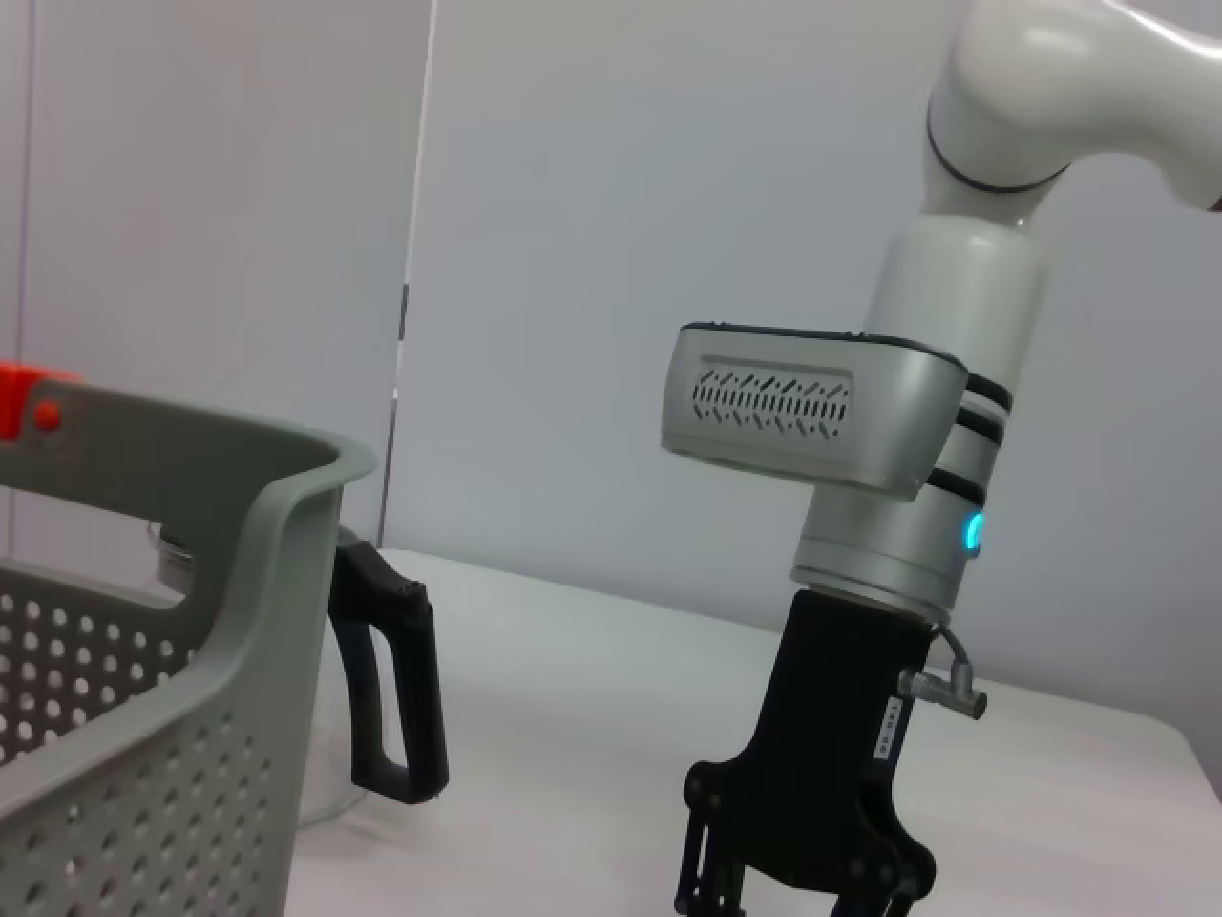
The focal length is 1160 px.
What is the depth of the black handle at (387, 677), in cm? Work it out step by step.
True size ≈ 10.6 cm
Edge pixels: (374, 548), (400, 800)
Size in pixels = √((400 − 374)² + (800 − 548)²) = 253 px
Distance from the camera = focal length × true size ÷ size in pixels = 1160 × 10.6 ÷ 253 = 48.6 cm
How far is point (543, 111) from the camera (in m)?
0.840
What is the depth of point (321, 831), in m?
0.493
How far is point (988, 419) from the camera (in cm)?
39.9
